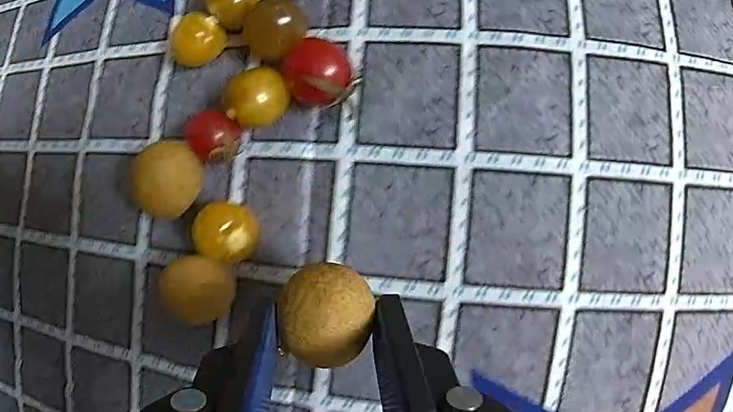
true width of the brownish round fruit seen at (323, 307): 2.2 cm.
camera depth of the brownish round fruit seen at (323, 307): 10.3 cm.
